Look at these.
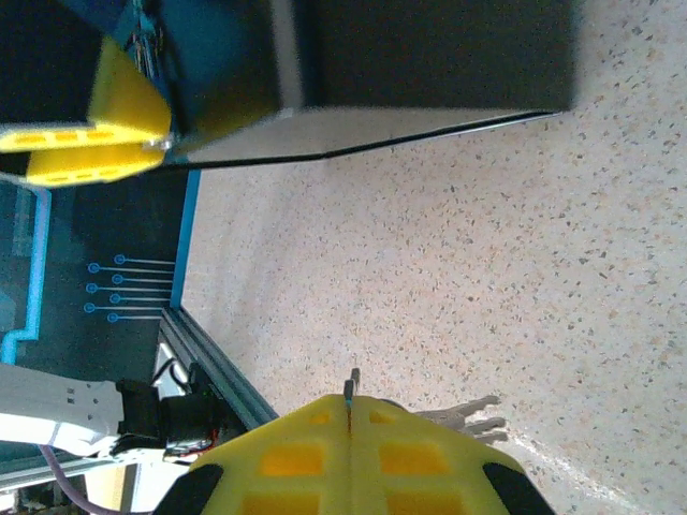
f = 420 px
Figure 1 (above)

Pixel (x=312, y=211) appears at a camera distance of 42 cm.
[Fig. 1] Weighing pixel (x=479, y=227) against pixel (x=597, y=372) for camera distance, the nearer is pixel (x=597, y=372).
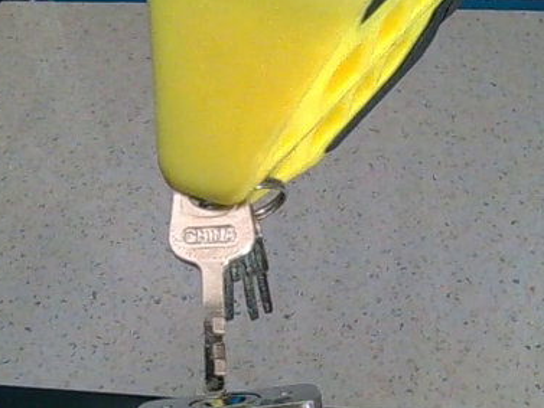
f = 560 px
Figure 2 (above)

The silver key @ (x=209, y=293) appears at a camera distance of 9 cm.
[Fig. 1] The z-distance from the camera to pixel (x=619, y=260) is 20 cm.
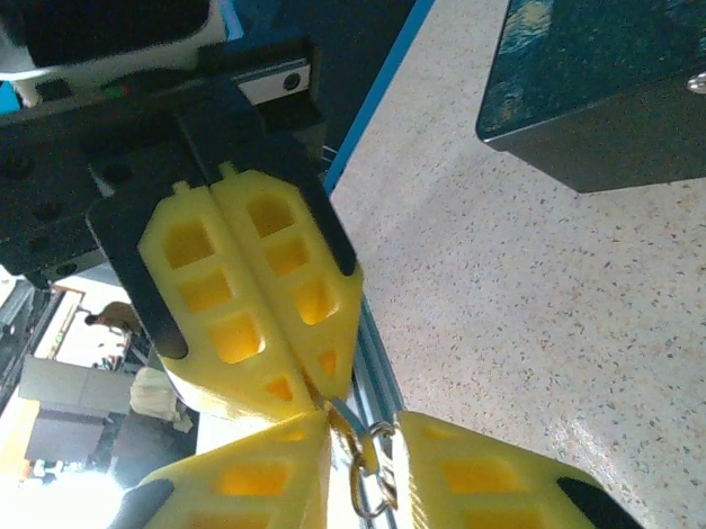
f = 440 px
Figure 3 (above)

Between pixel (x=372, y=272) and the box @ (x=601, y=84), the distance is 34 cm.
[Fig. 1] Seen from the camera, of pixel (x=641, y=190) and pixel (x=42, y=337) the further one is pixel (x=42, y=337).
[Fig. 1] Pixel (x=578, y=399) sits 21 cm from the camera.
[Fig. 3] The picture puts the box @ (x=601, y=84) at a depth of 18 cm.
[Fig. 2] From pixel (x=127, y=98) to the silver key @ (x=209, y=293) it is 46 cm.
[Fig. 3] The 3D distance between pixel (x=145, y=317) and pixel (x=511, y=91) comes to 22 cm.
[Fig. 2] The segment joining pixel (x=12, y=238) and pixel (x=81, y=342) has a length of 12 cm.
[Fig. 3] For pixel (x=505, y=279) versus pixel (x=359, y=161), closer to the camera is pixel (x=505, y=279).
